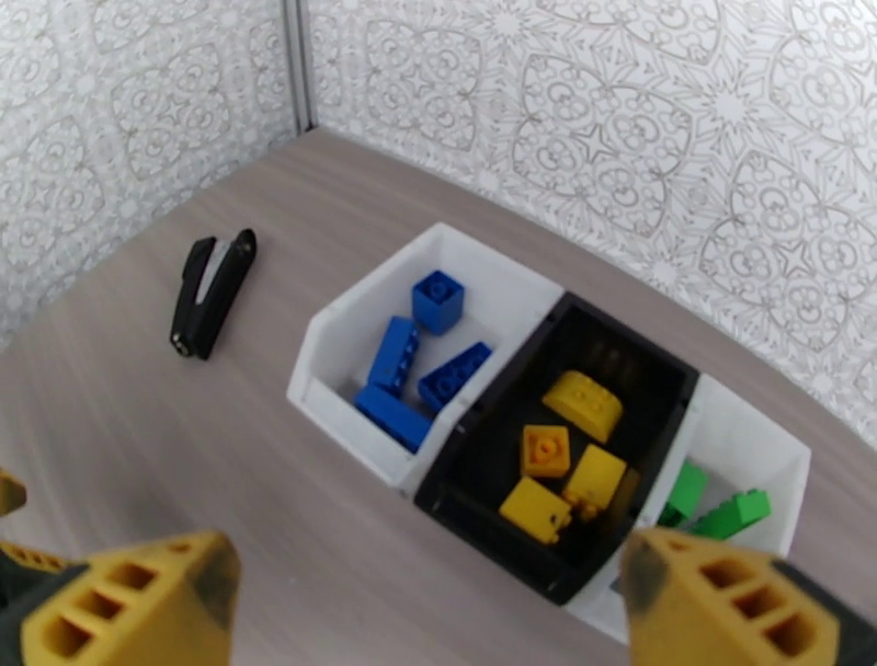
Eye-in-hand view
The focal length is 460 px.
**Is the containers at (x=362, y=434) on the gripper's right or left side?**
Hmm, left.

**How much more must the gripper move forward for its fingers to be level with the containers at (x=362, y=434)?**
17.7 cm.

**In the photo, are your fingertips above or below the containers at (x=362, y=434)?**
In the photo, the fingertips are below the containers at (x=362, y=434).

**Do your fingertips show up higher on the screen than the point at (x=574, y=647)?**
Yes.

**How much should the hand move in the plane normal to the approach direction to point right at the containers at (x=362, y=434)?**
Shift 5.0 cm left and 10.9 cm down.

